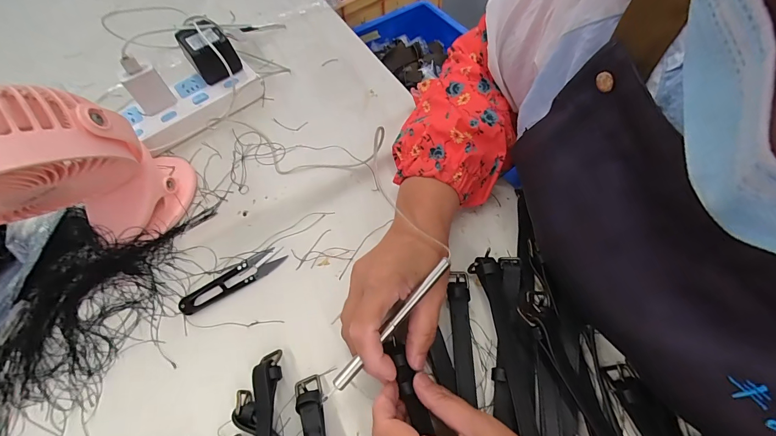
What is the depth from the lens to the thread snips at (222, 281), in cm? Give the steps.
Edges: (181, 313), (286, 255)
Actual size parallel to the image plane ~ 11.4 cm
Size in the image = sqrt((286 - 181)**2 + (313 - 255)**2) = 120 px
Focal length ~ 360 px
Distance from the camera = focal length * actual size / size in the image = 360 * 11.4 / 120 = 34.2 cm
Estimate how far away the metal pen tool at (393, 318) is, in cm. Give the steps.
Edges: (449, 259), (336, 388)
Actual size parallel to the image plane ~ 12.8 cm
Size in the image = sqrt((449 - 336)**2 + (388 - 259)**2) = 171 px
Distance from the camera = focal length * actual size / size in the image = 360 * 12.8 / 171 = 26.9 cm
